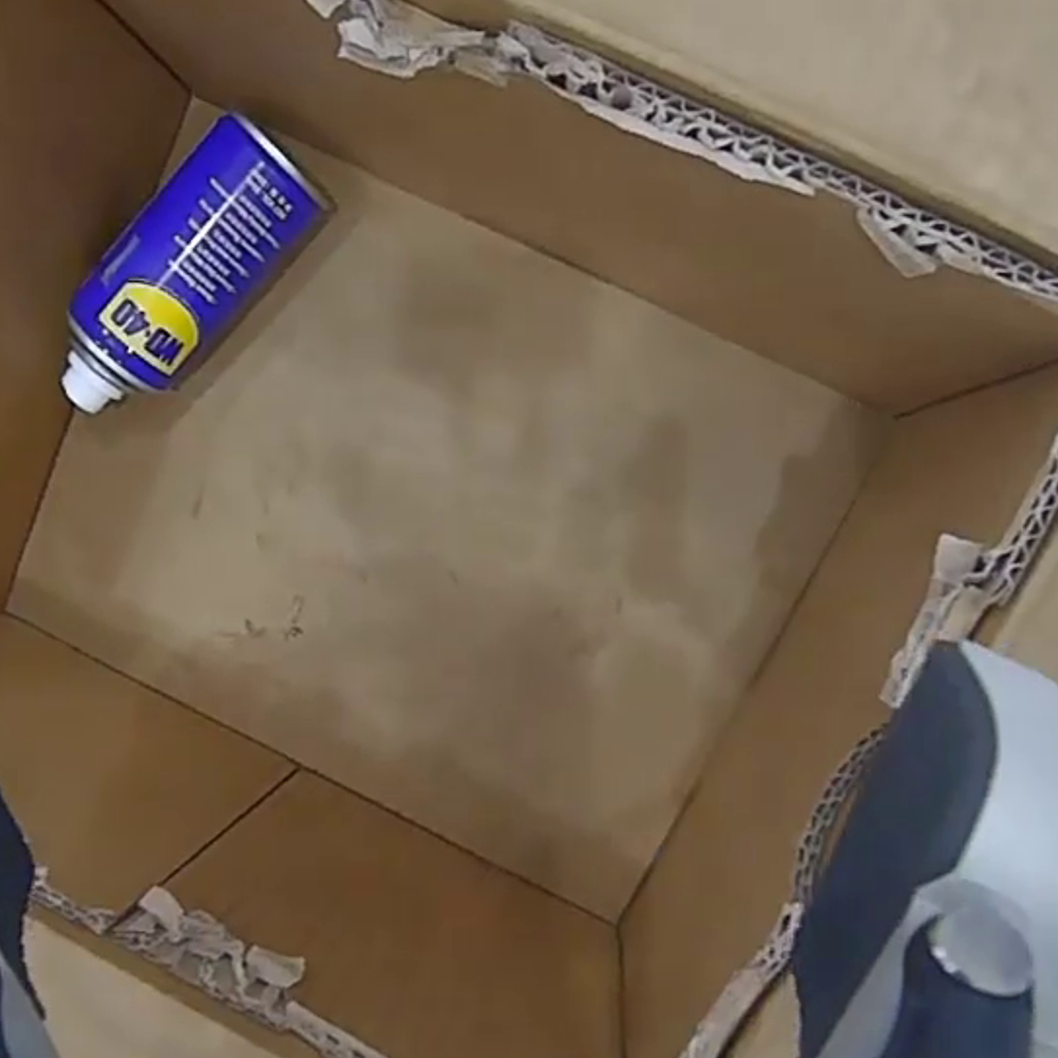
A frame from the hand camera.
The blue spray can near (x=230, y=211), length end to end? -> 12.2 cm end to end.
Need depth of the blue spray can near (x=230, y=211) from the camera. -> Its depth is about 32.7 cm.
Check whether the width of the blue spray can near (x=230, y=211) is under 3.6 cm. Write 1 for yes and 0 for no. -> 0
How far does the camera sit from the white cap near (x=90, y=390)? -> Depth: 35.7 cm.
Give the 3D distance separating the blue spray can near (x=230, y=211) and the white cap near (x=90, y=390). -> It's about 8.9 cm.
